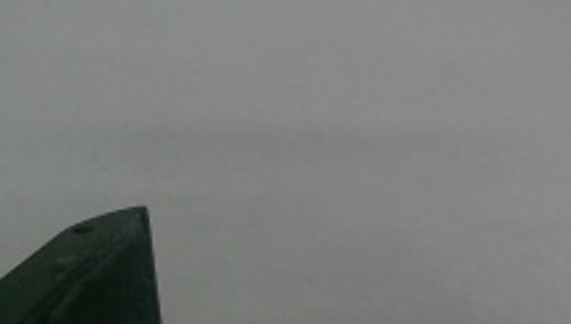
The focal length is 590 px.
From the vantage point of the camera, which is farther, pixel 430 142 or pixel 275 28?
pixel 275 28

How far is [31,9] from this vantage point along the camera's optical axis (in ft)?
0.644

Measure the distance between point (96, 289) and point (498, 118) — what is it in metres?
0.141

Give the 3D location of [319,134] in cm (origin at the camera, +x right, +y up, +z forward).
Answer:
(1.0, 0.8, 17.3)

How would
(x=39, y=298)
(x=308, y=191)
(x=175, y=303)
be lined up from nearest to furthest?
1. (x=39, y=298)
2. (x=175, y=303)
3. (x=308, y=191)

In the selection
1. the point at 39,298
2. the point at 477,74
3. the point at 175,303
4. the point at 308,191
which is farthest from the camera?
the point at 477,74

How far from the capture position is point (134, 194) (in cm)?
15.8

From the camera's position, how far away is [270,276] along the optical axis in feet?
0.476

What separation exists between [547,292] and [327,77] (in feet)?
0.301

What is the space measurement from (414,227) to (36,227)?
3.76 inches

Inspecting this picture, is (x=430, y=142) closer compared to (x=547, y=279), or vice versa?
(x=547, y=279)

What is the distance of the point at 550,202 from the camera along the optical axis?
163 mm

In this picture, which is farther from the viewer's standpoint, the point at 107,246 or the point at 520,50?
the point at 520,50

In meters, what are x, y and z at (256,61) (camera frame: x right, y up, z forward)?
(-0.008, 0.031, 0.189)

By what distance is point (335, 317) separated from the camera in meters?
0.139

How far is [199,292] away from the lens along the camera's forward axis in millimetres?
142

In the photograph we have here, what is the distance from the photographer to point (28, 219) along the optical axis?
0.153 metres

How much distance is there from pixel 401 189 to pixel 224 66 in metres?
0.066

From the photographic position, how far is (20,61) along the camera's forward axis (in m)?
0.183

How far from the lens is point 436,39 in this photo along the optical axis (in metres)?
0.201

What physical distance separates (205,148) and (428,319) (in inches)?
3.00

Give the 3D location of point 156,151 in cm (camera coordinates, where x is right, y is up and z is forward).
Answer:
(-3.4, 0.3, 16.7)

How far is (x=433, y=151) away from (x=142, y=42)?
0.310ft
